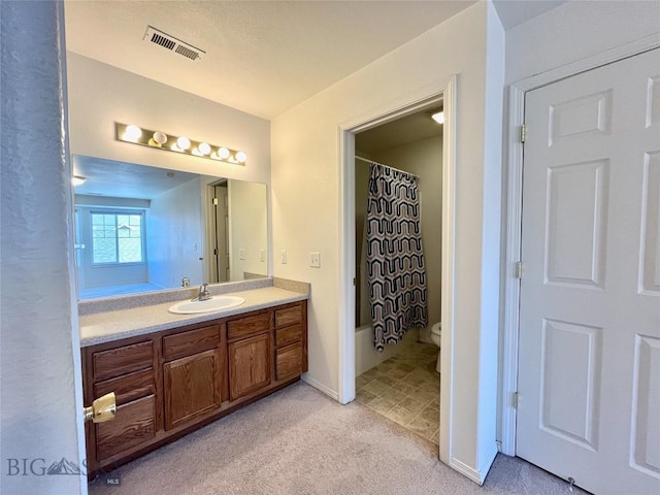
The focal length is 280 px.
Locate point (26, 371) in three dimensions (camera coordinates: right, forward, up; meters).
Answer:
(-0.32, 0.30, -0.13)

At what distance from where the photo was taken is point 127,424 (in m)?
1.57

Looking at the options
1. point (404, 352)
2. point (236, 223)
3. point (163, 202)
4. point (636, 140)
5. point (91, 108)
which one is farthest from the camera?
point (404, 352)

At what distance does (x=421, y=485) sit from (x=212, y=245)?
7.19 feet

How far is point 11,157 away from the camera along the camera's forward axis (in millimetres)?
291

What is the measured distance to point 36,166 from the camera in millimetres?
310

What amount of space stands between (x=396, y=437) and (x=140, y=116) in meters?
2.82

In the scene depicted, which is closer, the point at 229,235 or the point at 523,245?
the point at 523,245

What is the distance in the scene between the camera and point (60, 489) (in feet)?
1.10

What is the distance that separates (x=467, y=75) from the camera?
146 cm

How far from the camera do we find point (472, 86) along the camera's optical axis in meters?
1.44

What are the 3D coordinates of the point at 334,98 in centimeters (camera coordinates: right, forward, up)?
(4, 216, 114)

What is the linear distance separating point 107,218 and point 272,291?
1.34m

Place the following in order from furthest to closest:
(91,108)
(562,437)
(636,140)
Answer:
(91,108) > (562,437) > (636,140)

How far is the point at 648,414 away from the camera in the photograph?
1.25 m

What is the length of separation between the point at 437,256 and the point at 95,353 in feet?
10.4

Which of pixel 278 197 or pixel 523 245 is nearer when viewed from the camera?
pixel 523 245

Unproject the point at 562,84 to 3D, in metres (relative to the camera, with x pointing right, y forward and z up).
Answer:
(1.18, 1.43, 0.83)

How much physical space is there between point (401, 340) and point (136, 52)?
131 inches

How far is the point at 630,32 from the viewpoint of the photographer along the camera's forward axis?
1.25 metres

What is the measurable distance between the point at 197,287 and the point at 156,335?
695 mm

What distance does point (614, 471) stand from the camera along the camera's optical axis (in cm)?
134

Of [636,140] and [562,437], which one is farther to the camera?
[562,437]
